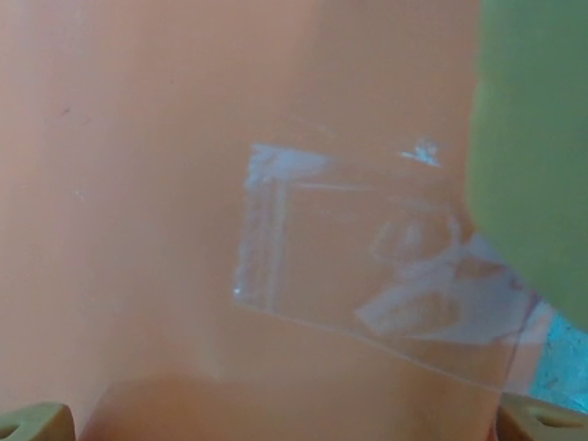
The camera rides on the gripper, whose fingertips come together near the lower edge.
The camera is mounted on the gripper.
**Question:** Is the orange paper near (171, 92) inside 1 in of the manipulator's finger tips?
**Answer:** no

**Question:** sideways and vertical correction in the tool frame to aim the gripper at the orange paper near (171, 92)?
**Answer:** left 0.6 in, up 2.0 in

